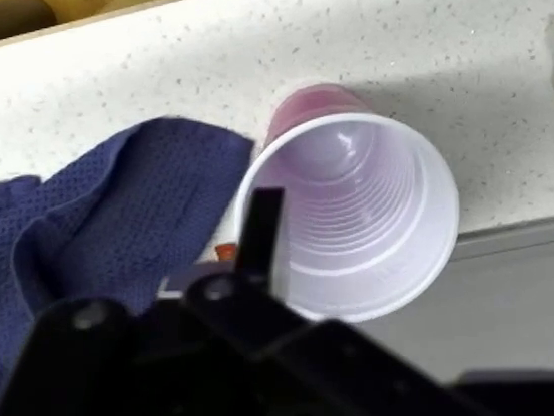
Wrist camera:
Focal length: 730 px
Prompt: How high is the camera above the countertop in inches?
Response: It's 15.3in up.

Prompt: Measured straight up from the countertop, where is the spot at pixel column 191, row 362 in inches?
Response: It's 11.6in up.

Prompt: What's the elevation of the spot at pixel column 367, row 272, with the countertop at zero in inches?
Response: Its height is 3.7in.

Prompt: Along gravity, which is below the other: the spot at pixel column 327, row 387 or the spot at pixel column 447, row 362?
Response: The spot at pixel column 447, row 362 is lower.

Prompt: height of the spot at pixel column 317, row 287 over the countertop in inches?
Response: It's 3.9in up.

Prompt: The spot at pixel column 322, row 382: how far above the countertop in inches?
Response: Its height is 12.4in.

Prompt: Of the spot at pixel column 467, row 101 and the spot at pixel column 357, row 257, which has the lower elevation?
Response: It's the spot at pixel column 467, row 101.

